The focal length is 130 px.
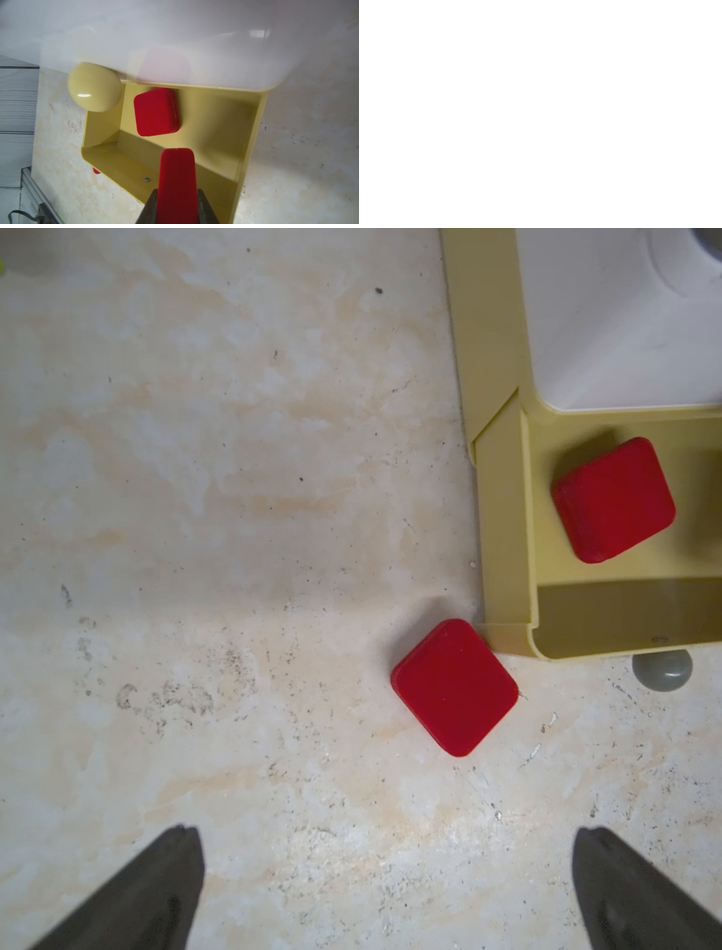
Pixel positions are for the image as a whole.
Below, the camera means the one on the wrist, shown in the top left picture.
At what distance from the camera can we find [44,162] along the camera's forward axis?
17.06 inches

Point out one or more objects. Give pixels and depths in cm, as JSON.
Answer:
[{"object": "white tier", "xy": [175, 38], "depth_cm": 4.5}, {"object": "pale yellow round knob", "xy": [94, 86], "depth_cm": 8.2}]

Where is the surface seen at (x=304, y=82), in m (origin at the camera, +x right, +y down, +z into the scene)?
(0.115, -0.031, 0.113)

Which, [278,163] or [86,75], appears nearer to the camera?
[86,75]

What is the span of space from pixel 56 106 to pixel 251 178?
1.699ft

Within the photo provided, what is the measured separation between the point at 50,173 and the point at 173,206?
0.55 metres

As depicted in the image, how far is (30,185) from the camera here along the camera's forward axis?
448 millimetres

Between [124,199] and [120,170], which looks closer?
[120,170]

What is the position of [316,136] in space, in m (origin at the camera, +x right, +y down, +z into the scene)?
(0.123, 0.014, 0.110)

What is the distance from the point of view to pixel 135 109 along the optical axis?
16.9 cm

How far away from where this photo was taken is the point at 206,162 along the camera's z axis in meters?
0.15

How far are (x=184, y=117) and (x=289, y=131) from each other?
10.7 centimetres

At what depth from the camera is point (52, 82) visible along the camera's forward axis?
38.9 centimetres

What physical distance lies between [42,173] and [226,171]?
0.62m

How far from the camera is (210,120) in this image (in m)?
0.15

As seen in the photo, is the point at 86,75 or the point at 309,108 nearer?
the point at 86,75

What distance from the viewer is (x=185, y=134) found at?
16.2 centimetres

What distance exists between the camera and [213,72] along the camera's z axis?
0.210 feet
